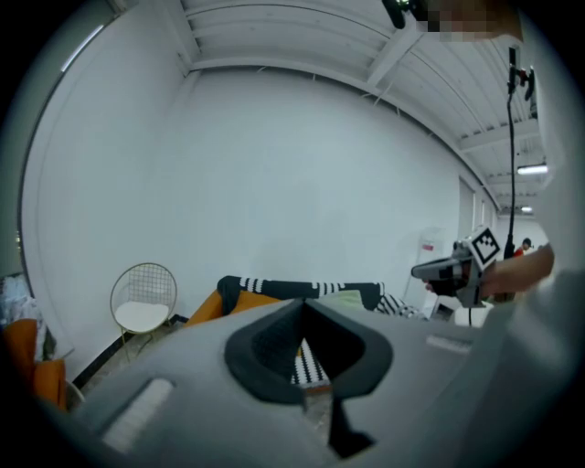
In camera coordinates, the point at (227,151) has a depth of 104.9 cm.
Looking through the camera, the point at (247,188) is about 111.8 cm away.
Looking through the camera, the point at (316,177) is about 118.9 cm away.
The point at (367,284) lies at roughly 134.1 cm from the camera.
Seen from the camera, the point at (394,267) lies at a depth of 139.7 cm.
